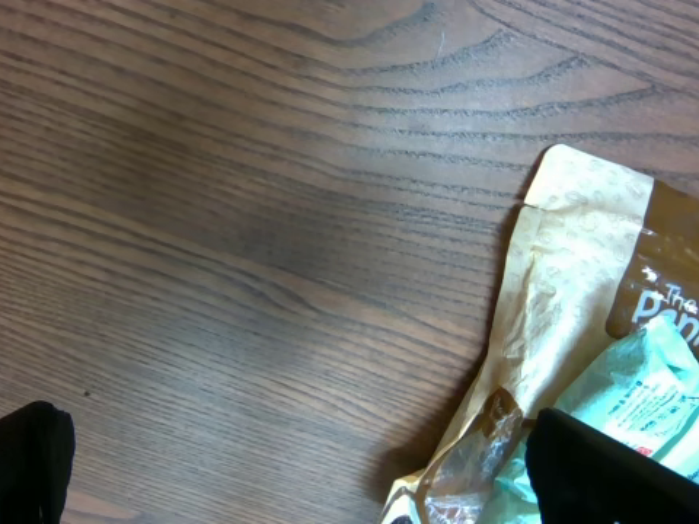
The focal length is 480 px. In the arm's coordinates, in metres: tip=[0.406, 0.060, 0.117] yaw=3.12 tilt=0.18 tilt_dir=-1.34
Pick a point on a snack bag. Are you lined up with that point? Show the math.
Snack bag: pixel (629, 255)
Where the gripper would land: (303, 262)
Gap right in the image: about 0.132 m
Gap up in the image: about 0.011 m
Image right, in the arm's axes = (cos(yaw), sin(yaw)) = (cos(3.12), sin(3.12)) = (-1.000, 0.022)
Image up, in the arm's axes = (-sin(yaw), cos(yaw)) = (-0.022, -1.000)
Move = gap right * image right + gap up * image up = 0.132 * (-1.000, 0.022) + 0.011 * (-0.022, -1.000) = (-0.132, -0.008) m
New position = tip + move = (0.406, 0.060) + (-0.132, -0.008) = (0.274, 0.052) m
Distance to move = sqrt((-0.132)^2 + (-0.008)^2) = 0.132 m
Lined up (within 0.02 m)? 0.132 >= 0.02, so no
